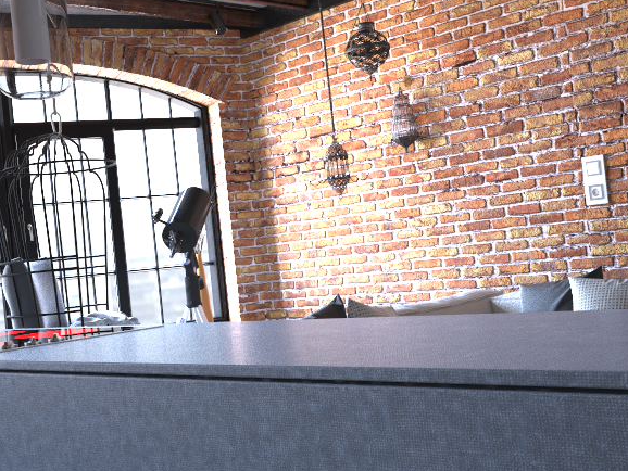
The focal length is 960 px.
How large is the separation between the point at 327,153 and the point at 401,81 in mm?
639

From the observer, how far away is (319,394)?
125 cm

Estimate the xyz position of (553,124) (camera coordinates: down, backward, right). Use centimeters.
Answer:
(-61, -526, 130)

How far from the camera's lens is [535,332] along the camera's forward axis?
138 cm

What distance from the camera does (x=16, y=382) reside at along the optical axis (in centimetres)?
182

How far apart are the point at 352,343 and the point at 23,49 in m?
1.33

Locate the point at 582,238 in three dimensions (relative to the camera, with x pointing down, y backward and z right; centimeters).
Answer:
(1, -519, 144)

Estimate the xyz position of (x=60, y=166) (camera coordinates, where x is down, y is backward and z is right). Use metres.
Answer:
(-3.11, -43.12, -11.43)

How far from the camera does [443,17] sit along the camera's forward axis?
5727 millimetres

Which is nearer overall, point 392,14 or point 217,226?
point 392,14

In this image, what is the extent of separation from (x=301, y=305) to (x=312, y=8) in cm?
204

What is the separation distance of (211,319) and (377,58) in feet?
7.25

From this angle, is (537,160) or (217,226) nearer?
(537,160)

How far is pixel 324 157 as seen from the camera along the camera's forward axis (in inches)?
239

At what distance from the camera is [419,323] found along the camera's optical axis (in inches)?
67.5

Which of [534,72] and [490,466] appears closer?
[490,466]

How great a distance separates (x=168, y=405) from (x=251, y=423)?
191mm

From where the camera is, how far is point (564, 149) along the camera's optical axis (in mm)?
5234

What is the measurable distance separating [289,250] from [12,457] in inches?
196

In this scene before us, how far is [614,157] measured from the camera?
5030 millimetres

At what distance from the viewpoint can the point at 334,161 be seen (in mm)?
5981

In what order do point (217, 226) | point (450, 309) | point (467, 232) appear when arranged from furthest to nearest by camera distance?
1. point (217, 226)
2. point (467, 232)
3. point (450, 309)

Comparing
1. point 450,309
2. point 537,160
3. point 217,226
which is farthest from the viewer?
point 217,226
